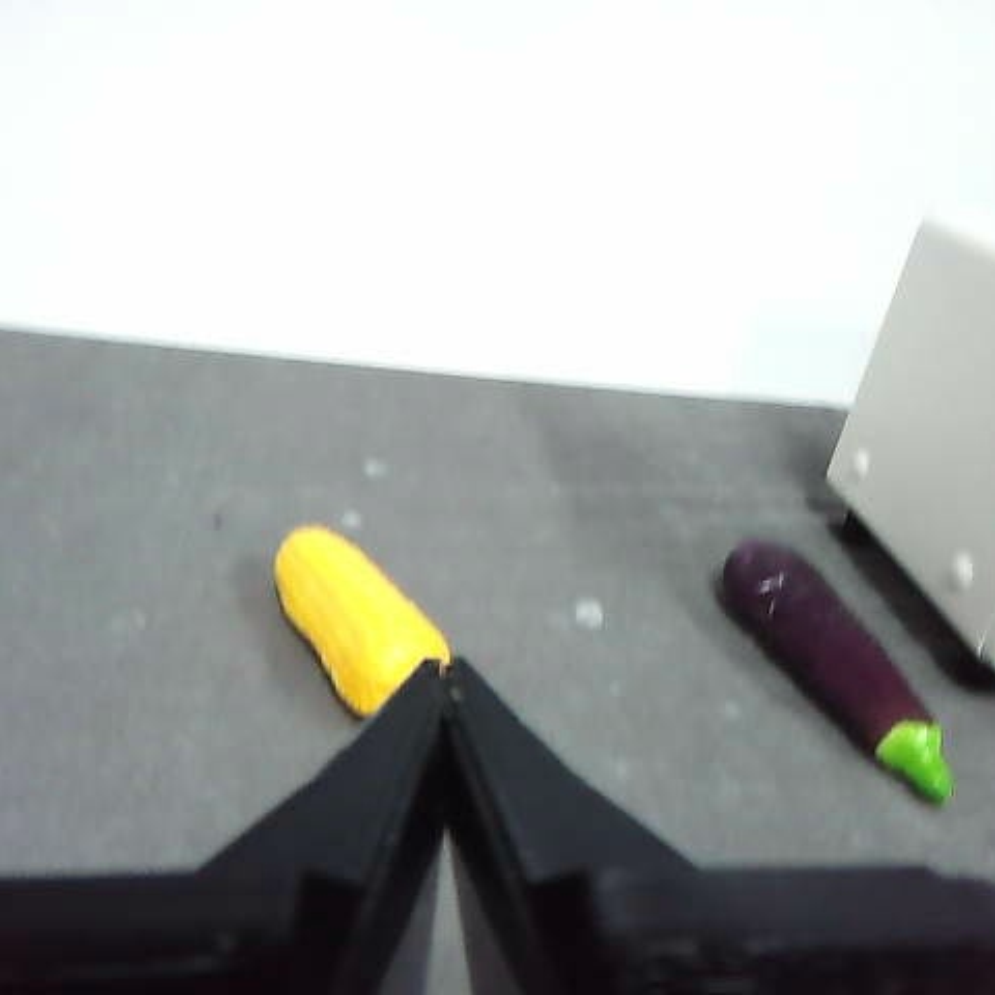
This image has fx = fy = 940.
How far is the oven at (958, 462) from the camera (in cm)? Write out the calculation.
Physical size: about 21.4 cm
Edges: (958, 237), (958, 635)
Size in pixels = 635 - 237 = 398 px
Depth = focal length * physical size / size in pixels = 940 * 21.4 / 398 = 50.5 cm
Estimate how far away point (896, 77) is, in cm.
71.3
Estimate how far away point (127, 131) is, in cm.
67.7
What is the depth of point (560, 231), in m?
0.744
